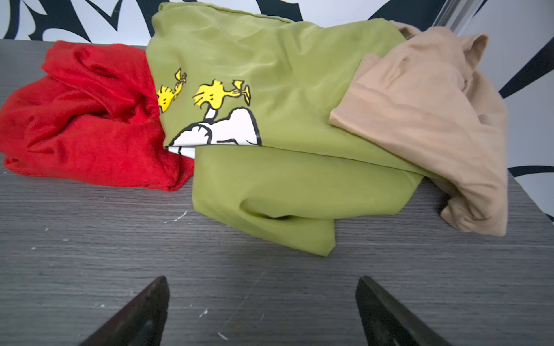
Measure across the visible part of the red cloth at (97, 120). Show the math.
Physical size ≈ 12.6 cm
Endpoints: (92, 183), (104, 46)
Size in the image = √((104 - 92)² + (183 - 46)²) = 138 px
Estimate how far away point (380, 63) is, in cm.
18.0
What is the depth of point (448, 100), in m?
0.151
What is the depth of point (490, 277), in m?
0.144
